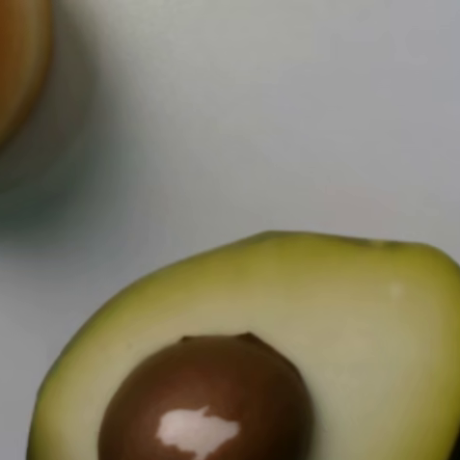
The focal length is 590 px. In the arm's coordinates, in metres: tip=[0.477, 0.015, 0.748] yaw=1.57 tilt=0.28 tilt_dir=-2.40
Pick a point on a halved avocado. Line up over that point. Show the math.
Halved avocado: at (262, 347)
Where the gripper would land: (199, 378)
Offset right in the picture: about 0.013 m
Offset up in the picture: about 0.013 m
Picture right, in the arm's axes = (cos(yaw), sin(yaw)) = (cos(1.57), sin(1.57)) = (0.001, 1.000)
Picture up, in the arm's axes = (-sin(yaw), cos(yaw)) = (-1.000, 0.001)
Move = offset right * picture right + offset up * picture up = 0.013 * (0.001, 1.000) + 0.013 * (-1.000, 0.001) = (-0.013, 0.013) m
New position = tip + move = (0.477, 0.015) + (-0.013, 0.013) = (0.464, 0.028) m
Distance to move = sqrt((-0.013)^2 + 0.013^2) = 0.018 m
Lined up to begin with (within 0.02 m)? 0.018 < 0.02, so yes
